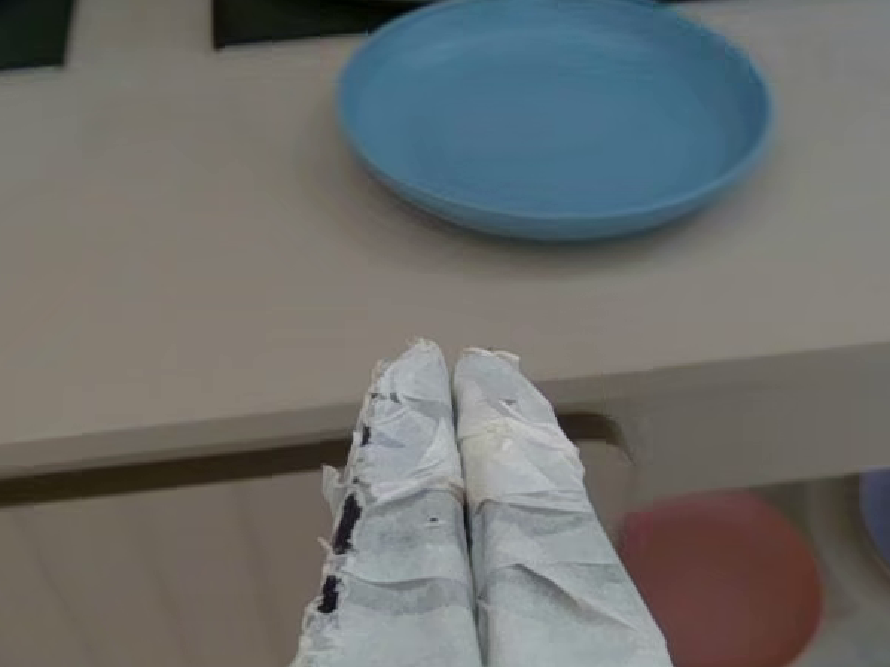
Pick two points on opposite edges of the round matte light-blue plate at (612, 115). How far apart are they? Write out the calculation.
True size ≈ 19.3 cm
Opposite edges: (340, 115), (771, 115)
Size in the image = 771 - 340 = 431 px
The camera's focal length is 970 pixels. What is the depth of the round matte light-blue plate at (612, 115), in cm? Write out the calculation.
Distance = focal length × true size / size in the image = 970 × 19.3 / 431 = 43.4 cm
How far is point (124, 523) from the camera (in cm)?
39.2
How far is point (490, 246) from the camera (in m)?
0.411
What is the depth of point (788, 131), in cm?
45.7
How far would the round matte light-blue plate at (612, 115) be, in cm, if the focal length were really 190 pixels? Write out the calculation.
Distance = focal length × true size / size in the image = 190 × 19.3 / 431 = 8.5 cm
